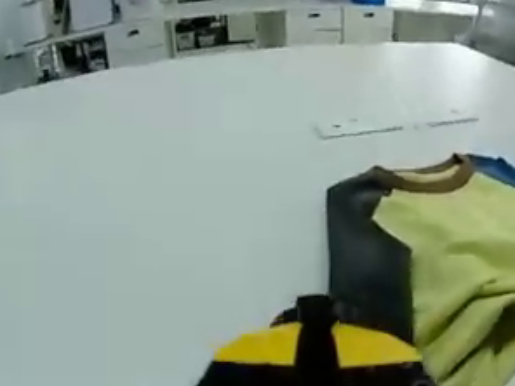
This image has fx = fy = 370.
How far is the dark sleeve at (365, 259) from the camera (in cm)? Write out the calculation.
Actual size: about 6.7 cm
Opposite edges: (330, 260), (410, 258)
Size in pixels = sqrt((410 - 330)^2 + (260 - 258)^2) = 80 px
Depth = focal length * actual size / size in pixels = 370 * 6.7 / 80 = 31.0 cm
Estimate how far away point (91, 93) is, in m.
0.73
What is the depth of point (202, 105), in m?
0.63
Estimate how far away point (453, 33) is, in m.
2.86
